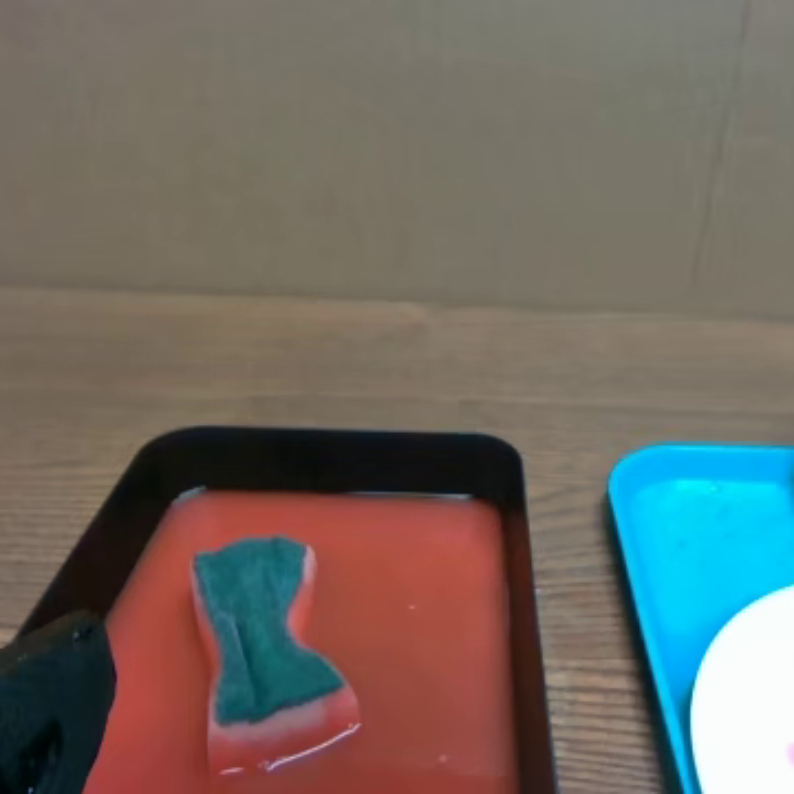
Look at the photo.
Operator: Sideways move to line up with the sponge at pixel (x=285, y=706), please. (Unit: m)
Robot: 0.059 meters left.
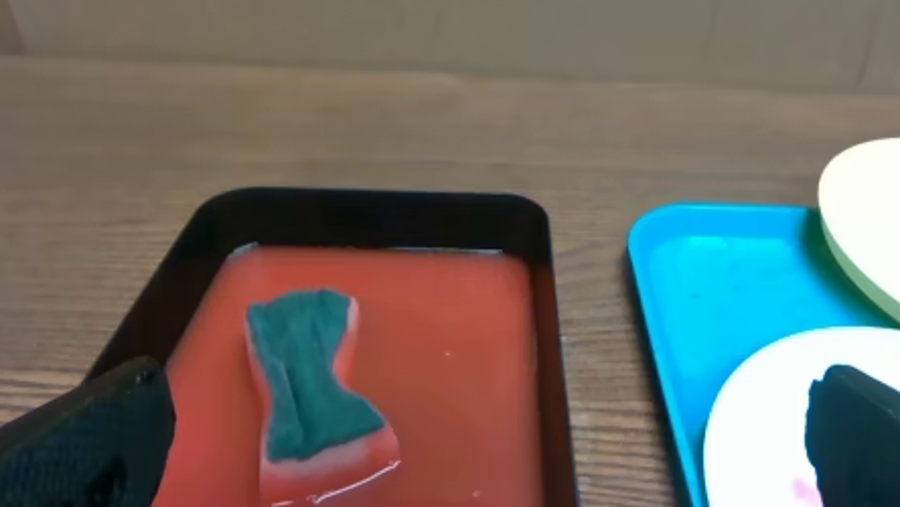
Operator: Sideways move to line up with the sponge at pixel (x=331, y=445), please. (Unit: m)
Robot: 0.059 meters left.
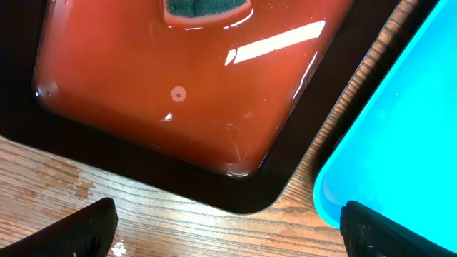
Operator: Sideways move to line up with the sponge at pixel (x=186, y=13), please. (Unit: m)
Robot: 0.027 meters left.
